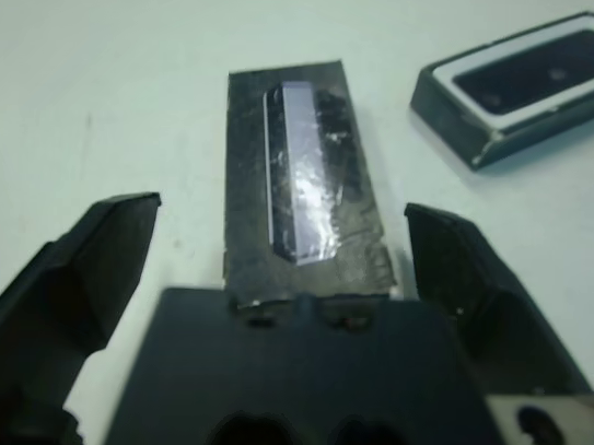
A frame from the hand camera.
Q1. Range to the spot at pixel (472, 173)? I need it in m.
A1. ~0.15 m.

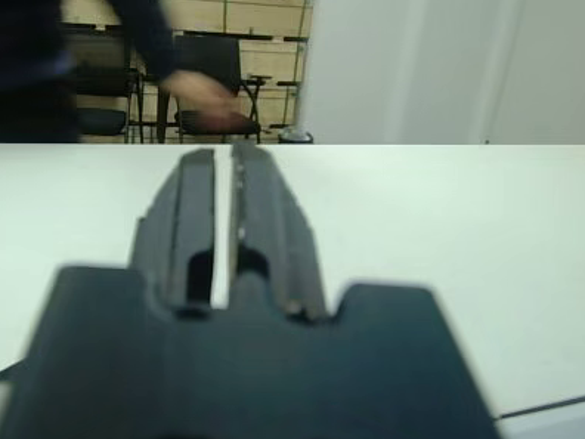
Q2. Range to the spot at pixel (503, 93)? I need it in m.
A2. ~2.94 m.

